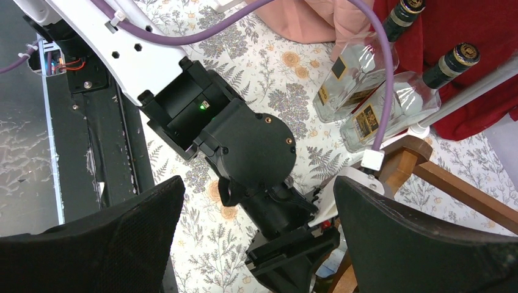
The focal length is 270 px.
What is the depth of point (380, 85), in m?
0.423
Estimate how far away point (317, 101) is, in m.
0.531
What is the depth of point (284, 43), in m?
0.598
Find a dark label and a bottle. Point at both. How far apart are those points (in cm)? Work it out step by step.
Dark label: pixel (366, 123), depth ≈ 44.5 cm
Bottle: pixel (416, 102), depth ≈ 35.6 cm
Difference across the image ≈ 3.9 cm
Depth difference = 44.5 − 35.6 = 8.9 cm
Total distance = √(difference across the image² + depth difference²) = √(3.9² + 8.9²) = 9.7 cm
